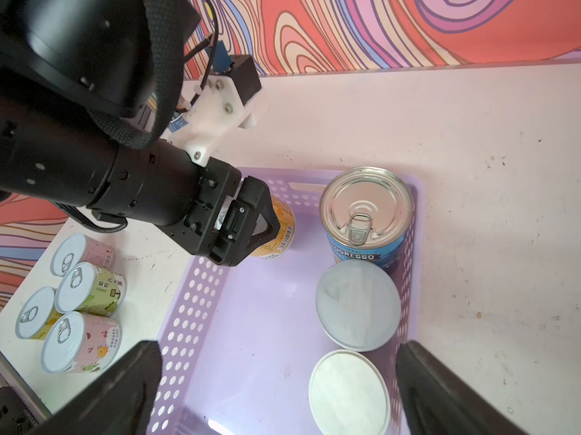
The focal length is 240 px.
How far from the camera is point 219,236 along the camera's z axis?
0.631 feet

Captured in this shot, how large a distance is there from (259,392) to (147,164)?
0.901 feet

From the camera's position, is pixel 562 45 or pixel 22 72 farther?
pixel 562 45

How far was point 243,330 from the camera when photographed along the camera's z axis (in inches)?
13.10

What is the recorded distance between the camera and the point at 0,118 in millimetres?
100

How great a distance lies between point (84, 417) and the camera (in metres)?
0.059

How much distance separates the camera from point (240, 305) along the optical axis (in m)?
0.350

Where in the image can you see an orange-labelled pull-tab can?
[284,231]

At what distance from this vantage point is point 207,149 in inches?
7.54

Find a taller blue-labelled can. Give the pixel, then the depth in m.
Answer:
(366, 211), 0.242 m

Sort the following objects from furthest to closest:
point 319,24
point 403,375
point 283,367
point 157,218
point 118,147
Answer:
point 319,24 > point 283,367 > point 157,218 > point 118,147 > point 403,375

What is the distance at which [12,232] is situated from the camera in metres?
0.515

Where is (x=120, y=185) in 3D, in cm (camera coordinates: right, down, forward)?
(-10.4, -1.9, 14.6)

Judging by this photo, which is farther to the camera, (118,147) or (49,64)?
(118,147)

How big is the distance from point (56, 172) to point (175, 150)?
0.072 metres

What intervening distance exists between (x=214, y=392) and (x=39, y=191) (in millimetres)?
289

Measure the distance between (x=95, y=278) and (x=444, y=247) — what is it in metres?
0.506

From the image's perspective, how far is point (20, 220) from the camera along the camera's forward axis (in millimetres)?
526

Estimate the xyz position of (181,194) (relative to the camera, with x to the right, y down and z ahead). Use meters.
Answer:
(-0.082, -0.016, 0.180)
